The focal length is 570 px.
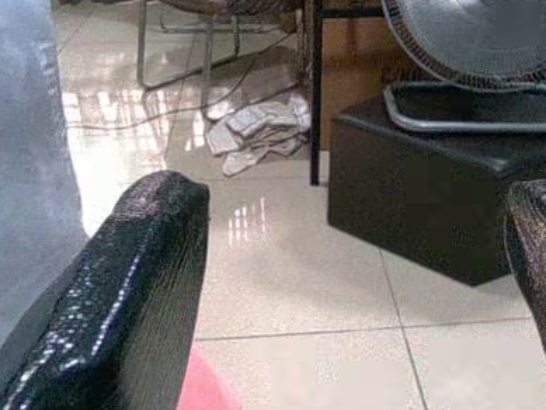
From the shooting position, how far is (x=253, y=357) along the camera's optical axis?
1006 millimetres

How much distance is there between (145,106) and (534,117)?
1.127m

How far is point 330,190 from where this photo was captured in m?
1.200

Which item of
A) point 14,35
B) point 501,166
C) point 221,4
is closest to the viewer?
point 14,35

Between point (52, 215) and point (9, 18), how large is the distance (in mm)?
115

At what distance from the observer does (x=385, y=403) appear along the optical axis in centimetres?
92.8

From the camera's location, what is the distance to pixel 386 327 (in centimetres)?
103.4

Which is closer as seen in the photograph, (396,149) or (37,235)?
(37,235)

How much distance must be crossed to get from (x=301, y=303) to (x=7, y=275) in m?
0.803

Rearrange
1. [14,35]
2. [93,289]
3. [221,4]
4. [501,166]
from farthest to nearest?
[221,4], [501,166], [14,35], [93,289]

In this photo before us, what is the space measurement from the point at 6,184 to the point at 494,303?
0.952 meters

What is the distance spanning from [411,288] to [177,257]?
107.0 cm

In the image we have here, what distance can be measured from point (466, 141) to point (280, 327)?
1.550 feet

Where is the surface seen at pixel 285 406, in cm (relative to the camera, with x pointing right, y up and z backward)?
(2.2, -31.6, -93.4)

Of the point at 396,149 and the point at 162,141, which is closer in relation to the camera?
the point at 396,149

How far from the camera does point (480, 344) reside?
997 mm

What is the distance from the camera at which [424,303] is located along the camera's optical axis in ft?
3.510

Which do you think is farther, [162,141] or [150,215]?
[162,141]

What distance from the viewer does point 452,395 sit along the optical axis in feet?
3.054

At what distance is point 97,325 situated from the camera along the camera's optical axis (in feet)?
0.211

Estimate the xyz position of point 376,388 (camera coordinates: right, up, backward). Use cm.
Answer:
(17.1, -29.7, -94.9)

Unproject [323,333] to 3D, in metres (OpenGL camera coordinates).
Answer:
(0.091, -0.227, -1.034)

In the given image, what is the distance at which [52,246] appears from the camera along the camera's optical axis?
0.355 m
